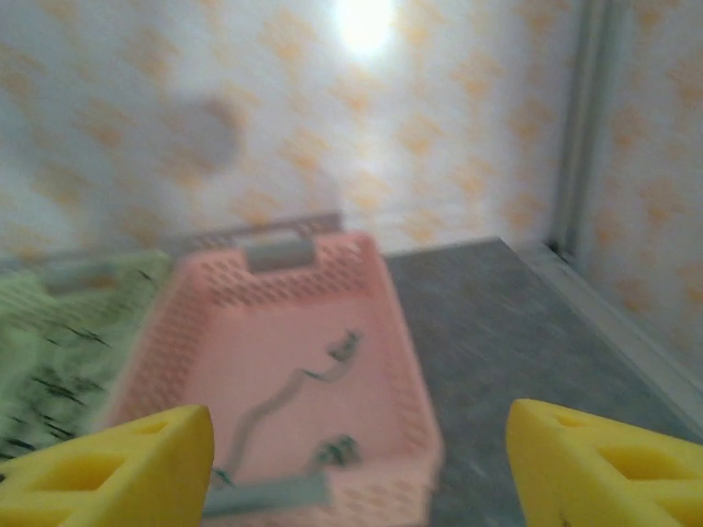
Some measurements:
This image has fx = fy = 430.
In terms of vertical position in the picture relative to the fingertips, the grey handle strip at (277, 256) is further up.
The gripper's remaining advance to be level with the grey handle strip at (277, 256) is 36.1 centimeters.
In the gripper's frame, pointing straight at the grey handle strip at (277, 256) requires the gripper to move down.
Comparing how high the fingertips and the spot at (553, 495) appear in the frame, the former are higher.
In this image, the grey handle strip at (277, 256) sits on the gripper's left.
